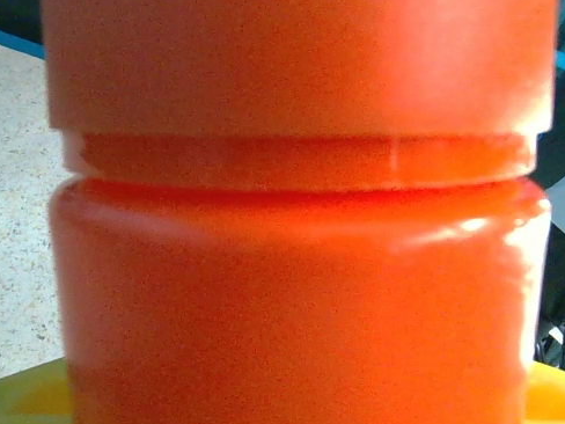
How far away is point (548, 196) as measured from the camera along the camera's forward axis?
36.9 centimetres

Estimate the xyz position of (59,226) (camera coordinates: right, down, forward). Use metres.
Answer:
(-0.026, 0.002, 0.052)

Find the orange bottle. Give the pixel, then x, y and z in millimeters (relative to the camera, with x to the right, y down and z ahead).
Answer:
(300, 295), at (2, 8, 44)

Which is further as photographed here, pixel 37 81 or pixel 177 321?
pixel 37 81

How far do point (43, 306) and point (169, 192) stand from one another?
0.32 meters

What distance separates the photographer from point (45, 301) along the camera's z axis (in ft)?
1.07

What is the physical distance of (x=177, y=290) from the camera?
1.79 inches

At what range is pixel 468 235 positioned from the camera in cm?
4.6

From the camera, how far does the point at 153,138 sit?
0.151ft

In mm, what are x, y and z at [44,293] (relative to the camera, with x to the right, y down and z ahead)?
(-172, 59, 330)

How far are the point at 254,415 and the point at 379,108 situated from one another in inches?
1.31

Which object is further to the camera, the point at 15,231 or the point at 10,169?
the point at 10,169

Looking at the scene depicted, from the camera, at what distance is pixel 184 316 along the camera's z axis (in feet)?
0.15

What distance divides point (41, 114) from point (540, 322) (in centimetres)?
54.6

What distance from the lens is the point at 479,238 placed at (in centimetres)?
4.6

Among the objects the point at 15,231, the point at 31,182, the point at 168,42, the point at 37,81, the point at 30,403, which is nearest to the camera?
the point at 168,42

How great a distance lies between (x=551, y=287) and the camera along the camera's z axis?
0.36 meters

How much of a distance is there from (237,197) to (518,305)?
1.32 inches
